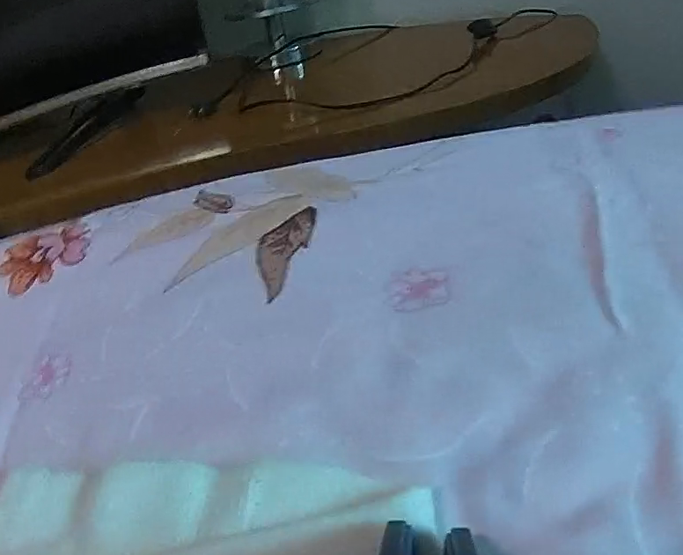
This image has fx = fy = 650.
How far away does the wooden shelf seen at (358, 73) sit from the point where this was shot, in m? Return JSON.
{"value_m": 0.785}

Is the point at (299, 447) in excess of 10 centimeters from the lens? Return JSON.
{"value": true}

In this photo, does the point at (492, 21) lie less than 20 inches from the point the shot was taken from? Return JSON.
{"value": false}

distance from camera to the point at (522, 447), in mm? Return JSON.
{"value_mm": 177}

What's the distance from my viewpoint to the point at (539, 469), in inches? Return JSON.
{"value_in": 6.6}

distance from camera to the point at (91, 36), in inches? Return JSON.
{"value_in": 28.7}

